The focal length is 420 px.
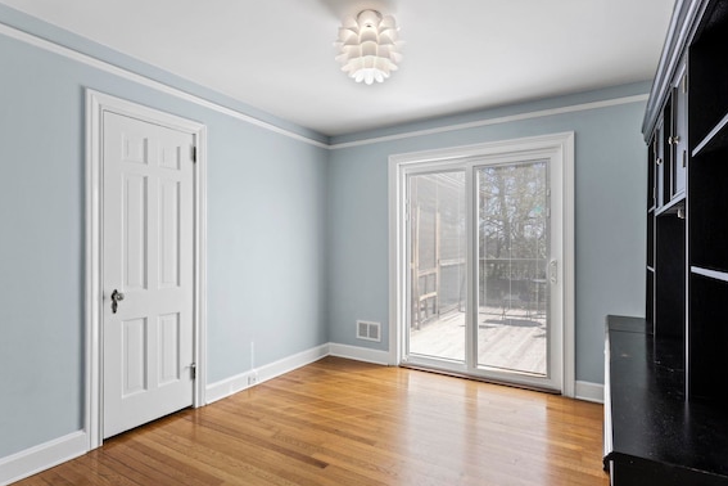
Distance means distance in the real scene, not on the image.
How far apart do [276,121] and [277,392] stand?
8.31 feet

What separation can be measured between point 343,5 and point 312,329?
3.31 meters

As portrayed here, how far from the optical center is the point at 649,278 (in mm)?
2972

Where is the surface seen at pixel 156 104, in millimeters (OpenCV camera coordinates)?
(-1496, -993, 3064)

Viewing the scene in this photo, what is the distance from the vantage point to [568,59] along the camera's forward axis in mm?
2825

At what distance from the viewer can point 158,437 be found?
111 inches

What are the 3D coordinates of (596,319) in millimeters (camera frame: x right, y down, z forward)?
(1917, 631, 3380)

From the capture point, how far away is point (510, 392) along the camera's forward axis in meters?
3.56

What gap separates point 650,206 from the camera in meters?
2.93

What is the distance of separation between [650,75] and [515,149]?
1.09m

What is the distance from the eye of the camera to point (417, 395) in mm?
3538

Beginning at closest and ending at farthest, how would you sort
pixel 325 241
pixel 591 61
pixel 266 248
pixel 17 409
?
pixel 17 409 < pixel 591 61 < pixel 266 248 < pixel 325 241

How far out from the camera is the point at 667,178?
2.11m

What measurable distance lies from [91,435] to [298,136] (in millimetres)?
3064

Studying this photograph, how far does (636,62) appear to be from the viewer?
2.85 m

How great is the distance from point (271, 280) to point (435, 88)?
2.31m

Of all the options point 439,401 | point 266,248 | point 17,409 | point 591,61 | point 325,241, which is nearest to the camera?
point 17,409

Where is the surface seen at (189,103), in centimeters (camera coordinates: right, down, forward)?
(-136, -108, 330)

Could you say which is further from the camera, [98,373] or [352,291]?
[352,291]

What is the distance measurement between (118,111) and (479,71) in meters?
2.50

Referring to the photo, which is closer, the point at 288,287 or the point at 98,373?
the point at 98,373

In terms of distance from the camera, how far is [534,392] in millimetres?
3556

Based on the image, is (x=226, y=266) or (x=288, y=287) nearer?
(x=226, y=266)
